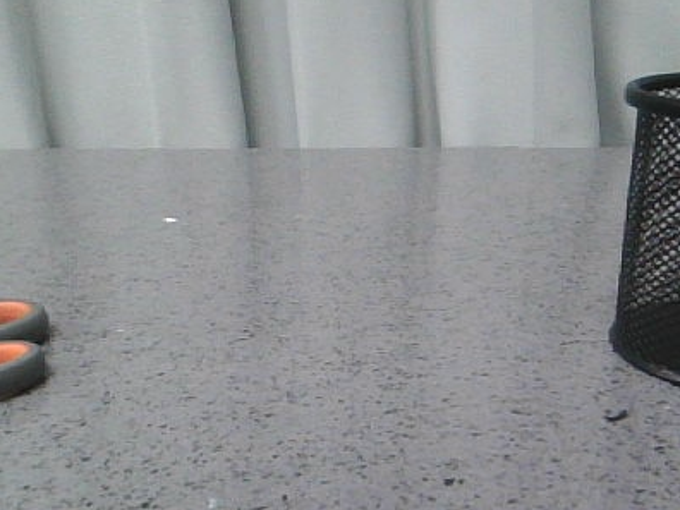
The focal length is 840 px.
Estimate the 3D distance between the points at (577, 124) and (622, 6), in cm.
11.1
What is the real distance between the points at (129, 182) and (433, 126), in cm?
26.4
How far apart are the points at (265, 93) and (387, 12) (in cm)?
12.7
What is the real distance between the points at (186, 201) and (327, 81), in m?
0.150
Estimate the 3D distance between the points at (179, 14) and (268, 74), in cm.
9.0
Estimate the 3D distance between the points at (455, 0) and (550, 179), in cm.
15.4
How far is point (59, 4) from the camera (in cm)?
67.9
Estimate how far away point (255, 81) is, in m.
0.702
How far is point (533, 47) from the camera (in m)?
0.638
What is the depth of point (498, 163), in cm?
68.0
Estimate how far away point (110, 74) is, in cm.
69.4
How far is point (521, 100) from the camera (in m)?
0.657
